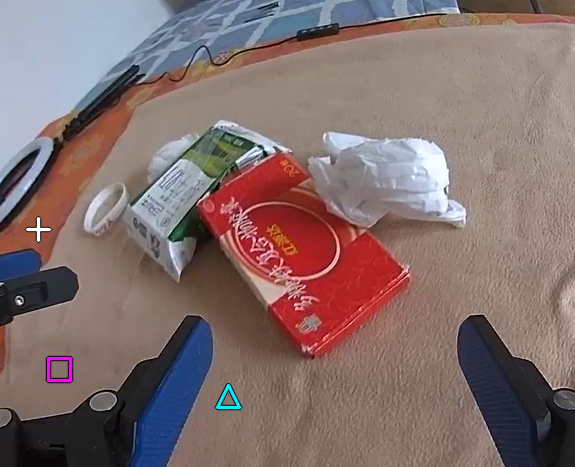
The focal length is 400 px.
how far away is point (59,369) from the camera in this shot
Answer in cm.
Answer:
Roughly 29.5 centimetres
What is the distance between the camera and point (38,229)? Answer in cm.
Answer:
Roughly 49.9 centimetres
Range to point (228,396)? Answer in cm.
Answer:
Roughly 23.0 centimetres
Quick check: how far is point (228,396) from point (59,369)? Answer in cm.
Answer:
Roughly 17.9 centimetres
